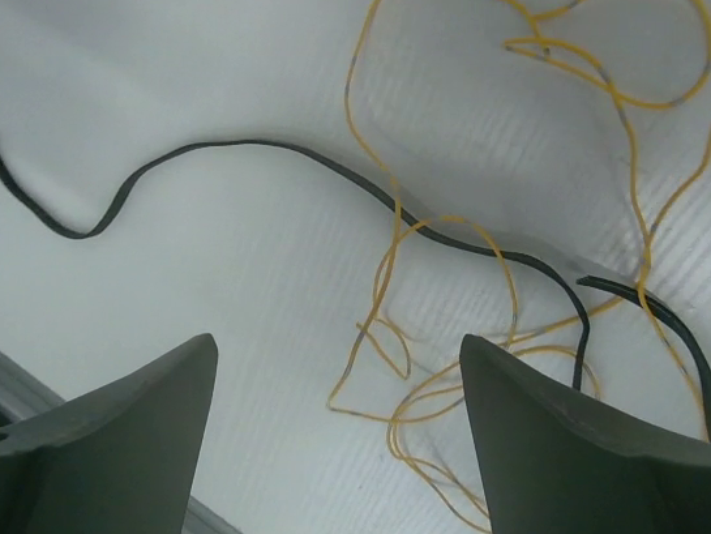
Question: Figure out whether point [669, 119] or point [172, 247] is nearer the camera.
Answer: Point [669, 119].

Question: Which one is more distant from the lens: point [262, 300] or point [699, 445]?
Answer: Point [262, 300].

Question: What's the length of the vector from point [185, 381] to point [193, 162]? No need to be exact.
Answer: 146 millimetres.

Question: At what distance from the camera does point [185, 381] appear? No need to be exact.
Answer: 120 millimetres.

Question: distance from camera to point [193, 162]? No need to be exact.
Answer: 239 millimetres.

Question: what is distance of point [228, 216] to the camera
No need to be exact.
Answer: 240 millimetres.

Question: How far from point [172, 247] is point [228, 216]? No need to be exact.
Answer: 39 millimetres.

